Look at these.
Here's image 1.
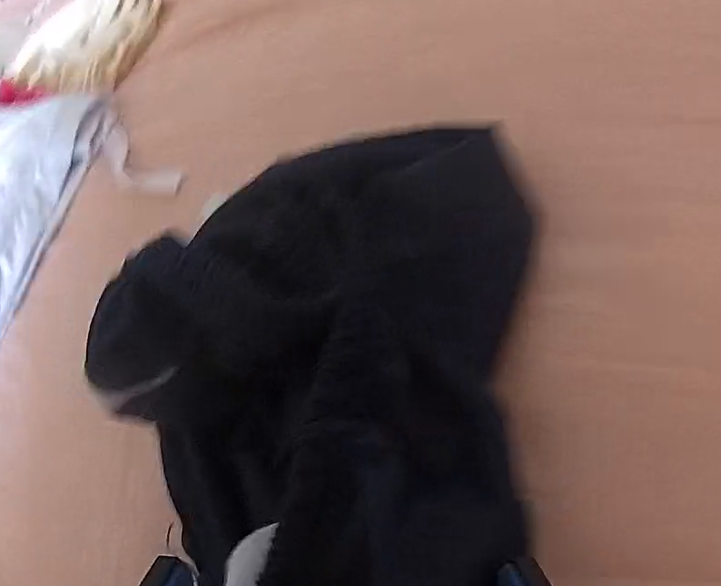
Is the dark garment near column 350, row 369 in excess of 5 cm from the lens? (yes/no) yes
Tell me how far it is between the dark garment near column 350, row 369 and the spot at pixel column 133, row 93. around 30.3 cm
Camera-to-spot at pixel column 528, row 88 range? around 19.0 cm
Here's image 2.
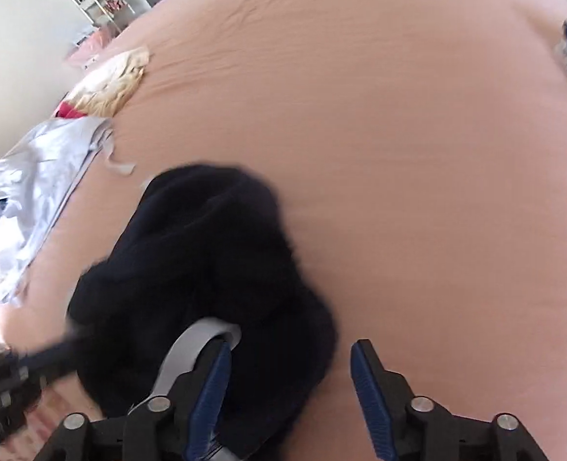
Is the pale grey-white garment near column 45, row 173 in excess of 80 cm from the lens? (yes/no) no
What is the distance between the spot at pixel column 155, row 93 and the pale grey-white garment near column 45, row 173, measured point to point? around 22.9 cm
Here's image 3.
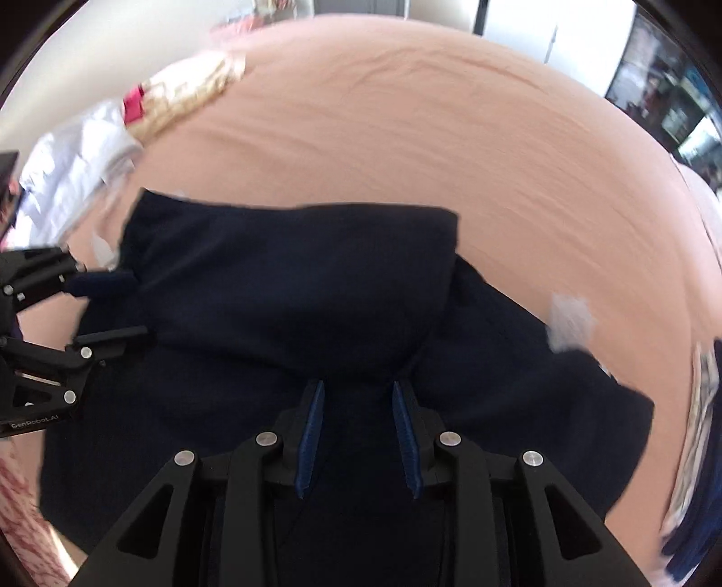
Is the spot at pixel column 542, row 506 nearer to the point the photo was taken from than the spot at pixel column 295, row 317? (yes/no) yes
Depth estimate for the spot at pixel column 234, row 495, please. around 5.2 cm
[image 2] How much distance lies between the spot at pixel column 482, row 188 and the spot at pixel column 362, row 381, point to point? around 17.0 cm
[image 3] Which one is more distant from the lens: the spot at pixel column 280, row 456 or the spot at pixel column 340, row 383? the spot at pixel column 340, row 383
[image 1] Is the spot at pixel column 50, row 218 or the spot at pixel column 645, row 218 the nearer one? the spot at pixel column 645, row 218
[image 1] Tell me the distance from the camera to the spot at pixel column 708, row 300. around 13.2 cm
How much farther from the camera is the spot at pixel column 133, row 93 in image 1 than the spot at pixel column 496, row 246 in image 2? 17.9 cm
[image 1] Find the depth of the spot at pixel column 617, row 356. around 13.8 cm
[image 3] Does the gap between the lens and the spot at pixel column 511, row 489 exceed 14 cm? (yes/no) no
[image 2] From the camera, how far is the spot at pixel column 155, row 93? around 39.8 cm
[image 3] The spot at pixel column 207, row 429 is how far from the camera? around 12.7 cm
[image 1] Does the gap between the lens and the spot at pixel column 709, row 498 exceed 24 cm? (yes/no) no
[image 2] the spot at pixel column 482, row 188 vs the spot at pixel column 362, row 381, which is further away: the spot at pixel column 482, row 188
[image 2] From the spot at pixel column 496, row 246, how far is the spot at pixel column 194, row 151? around 27.6 cm
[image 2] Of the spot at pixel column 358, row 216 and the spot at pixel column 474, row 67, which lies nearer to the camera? the spot at pixel column 358, row 216
